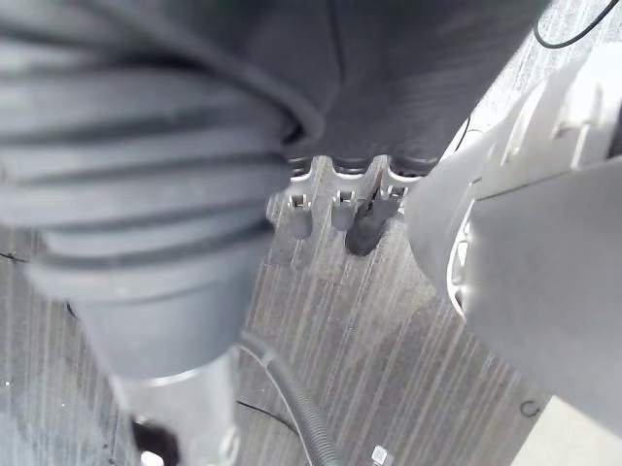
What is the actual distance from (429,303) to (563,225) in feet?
1.954

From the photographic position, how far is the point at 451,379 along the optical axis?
26.16 inches

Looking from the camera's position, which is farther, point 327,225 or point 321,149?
point 327,225

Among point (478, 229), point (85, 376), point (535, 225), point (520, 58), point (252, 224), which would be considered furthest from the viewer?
point (85, 376)

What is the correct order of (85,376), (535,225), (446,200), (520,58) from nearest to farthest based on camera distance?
(535,225) < (446,200) < (520,58) < (85,376)

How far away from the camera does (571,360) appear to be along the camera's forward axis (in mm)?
80

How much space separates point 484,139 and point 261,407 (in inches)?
30.59

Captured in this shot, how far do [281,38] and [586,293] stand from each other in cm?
9.3

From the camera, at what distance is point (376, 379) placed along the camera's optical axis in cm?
69.4

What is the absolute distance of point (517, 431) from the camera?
2.205 ft

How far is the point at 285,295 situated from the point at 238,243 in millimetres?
637

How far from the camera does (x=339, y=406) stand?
2.393 feet

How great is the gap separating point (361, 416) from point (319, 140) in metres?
0.794

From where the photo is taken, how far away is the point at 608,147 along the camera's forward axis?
0.256ft

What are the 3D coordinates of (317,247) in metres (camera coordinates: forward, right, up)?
(0.641, 0.032, -0.003)

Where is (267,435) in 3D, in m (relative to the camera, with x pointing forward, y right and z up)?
(0.759, -0.090, -0.489)

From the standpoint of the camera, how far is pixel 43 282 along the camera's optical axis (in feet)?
0.150

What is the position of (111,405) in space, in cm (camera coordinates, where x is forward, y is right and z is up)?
(88.3, -57.5, -48.0)

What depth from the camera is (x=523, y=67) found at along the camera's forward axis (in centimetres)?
51.9

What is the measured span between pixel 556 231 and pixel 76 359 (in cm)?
111.8

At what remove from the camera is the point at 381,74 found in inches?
2.57

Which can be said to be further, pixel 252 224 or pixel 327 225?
pixel 327 225

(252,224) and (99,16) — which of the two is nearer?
(99,16)
